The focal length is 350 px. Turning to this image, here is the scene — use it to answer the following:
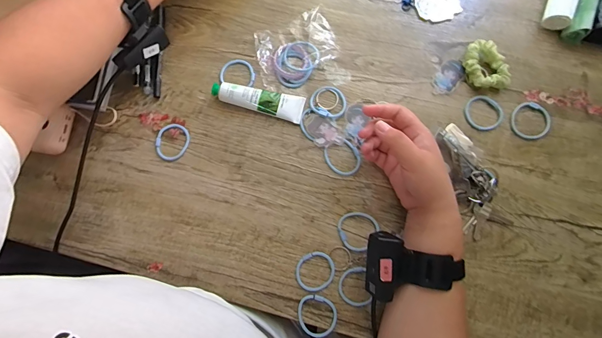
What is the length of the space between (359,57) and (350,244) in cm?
25.4

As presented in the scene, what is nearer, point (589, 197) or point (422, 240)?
point (422, 240)

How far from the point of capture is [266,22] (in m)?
0.494

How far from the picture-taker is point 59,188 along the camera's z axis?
0.460 metres

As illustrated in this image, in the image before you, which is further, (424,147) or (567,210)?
(567,210)

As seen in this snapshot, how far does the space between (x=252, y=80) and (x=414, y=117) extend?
0.719ft

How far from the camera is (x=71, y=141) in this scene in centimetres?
47.2

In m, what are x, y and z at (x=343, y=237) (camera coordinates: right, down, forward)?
(0.053, 0.085, 0.430)

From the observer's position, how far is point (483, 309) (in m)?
0.415

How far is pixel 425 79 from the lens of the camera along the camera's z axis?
47.0 centimetres

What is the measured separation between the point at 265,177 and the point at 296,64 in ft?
0.528

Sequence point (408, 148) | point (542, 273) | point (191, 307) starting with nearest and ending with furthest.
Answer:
1. point (191, 307)
2. point (408, 148)
3. point (542, 273)

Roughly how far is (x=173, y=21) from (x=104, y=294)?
393 millimetres

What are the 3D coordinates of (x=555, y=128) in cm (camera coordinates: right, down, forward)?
(33.3, -5.4, 45.3)

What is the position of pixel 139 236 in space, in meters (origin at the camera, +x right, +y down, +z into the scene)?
(-0.208, 0.087, 0.445)

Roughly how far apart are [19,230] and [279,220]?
0.340 meters

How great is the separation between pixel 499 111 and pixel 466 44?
0.102 metres

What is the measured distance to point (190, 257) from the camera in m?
0.438

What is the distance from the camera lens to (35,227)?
1.483ft

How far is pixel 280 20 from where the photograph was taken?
1.607 ft

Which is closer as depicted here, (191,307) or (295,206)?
(191,307)

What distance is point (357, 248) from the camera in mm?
425

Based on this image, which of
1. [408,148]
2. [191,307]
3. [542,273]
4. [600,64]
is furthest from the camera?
[600,64]
